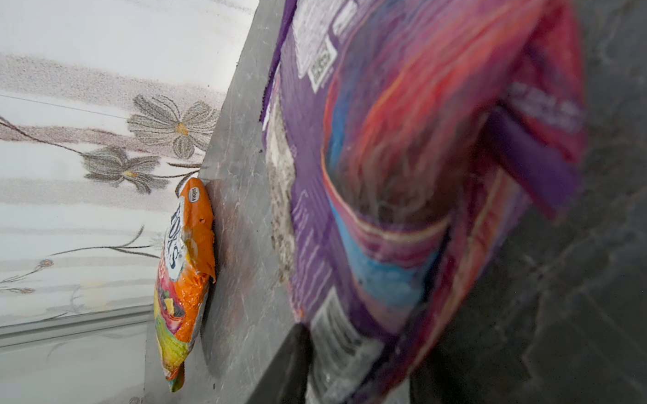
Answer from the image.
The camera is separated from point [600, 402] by 6.0 cm.
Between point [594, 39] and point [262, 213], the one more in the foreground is point [594, 39].
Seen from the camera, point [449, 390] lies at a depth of 7.3 cm.
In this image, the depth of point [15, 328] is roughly 71.0 cm.
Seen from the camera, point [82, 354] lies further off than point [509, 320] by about 66.8 cm.
